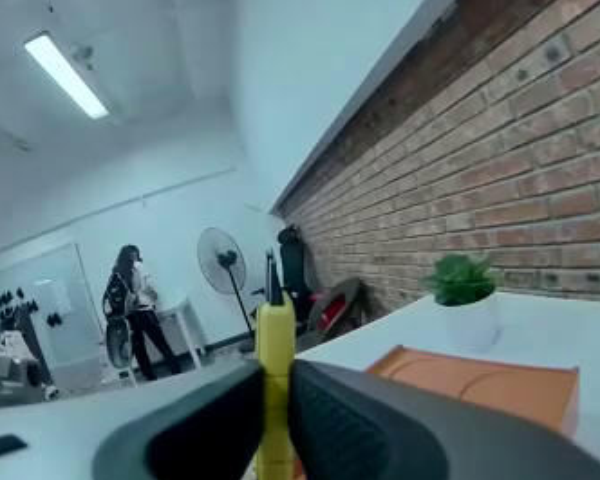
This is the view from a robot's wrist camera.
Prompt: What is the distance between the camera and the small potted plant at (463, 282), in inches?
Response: 15.9

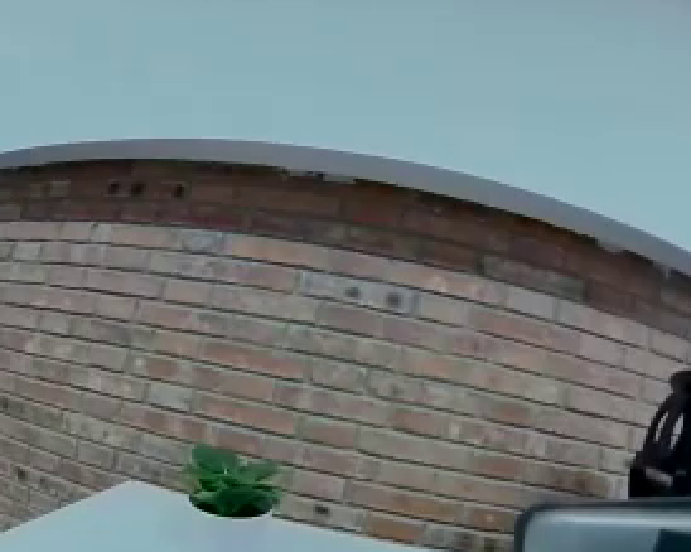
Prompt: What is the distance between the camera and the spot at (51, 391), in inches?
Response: 33.4

